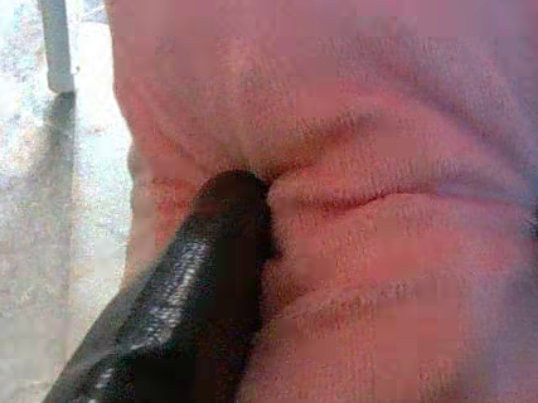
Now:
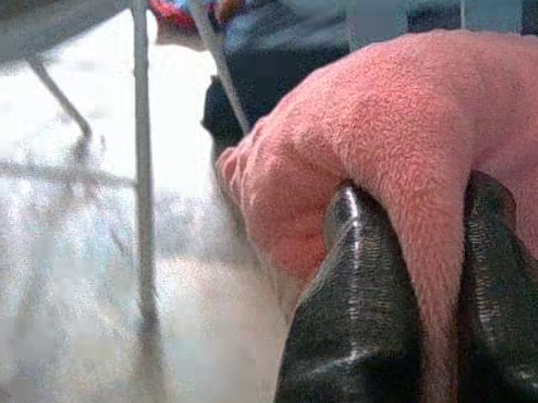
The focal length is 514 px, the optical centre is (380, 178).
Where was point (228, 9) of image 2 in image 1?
out of view
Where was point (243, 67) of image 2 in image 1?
out of view
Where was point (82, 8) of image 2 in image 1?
out of view
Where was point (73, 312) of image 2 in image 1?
out of view
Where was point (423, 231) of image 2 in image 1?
moved
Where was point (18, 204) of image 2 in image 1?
out of view
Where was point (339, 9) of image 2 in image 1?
out of view
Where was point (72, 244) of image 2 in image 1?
out of view
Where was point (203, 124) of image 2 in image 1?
out of view
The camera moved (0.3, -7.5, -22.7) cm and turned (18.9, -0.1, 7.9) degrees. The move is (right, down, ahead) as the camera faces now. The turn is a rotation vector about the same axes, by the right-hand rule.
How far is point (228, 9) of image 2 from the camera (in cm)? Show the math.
In image 1: out of view, so can't triangulate
Depth by eye ≈ 101.6 cm
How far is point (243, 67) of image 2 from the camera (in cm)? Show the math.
In image 1: out of view, so can't triangulate
Depth by eye ≈ 87.6 cm
